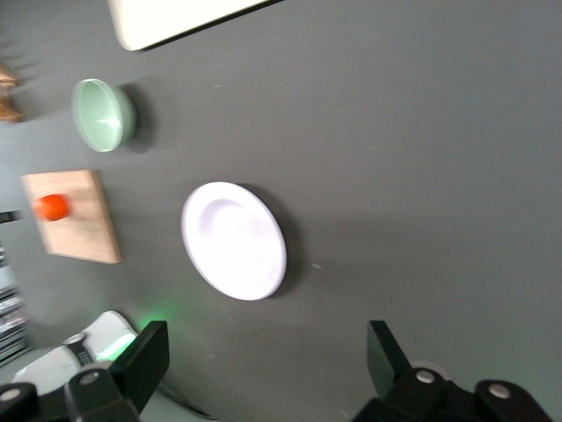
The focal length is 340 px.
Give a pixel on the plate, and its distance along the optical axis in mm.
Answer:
[234,240], 625 mm

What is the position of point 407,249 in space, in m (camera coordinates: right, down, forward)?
(0.171, 0.051, 0.467)

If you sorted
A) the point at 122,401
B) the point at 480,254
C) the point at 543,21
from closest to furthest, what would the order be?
the point at 122,401
the point at 543,21
the point at 480,254

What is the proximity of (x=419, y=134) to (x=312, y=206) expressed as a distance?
187 mm

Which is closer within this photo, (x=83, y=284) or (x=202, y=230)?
(x=202, y=230)

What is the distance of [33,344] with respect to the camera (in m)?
1.447

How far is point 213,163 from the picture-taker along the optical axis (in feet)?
1.984

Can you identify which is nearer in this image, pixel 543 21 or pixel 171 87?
pixel 543 21

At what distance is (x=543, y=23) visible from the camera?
1.078ft

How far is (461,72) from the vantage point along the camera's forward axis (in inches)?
14.74

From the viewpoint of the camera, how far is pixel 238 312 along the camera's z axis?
69.2cm

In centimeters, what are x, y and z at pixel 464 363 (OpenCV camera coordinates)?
(25.5, 21.2, 47.3)

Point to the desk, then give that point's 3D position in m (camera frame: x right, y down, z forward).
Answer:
(421, 158), at (0.173, -0.067, 0.423)

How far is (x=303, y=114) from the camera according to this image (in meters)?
0.487

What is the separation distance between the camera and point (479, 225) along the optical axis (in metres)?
0.412

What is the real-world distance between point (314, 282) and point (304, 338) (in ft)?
0.411

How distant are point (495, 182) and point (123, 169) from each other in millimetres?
698

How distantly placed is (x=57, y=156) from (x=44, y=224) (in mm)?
271

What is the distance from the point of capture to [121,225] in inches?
32.19
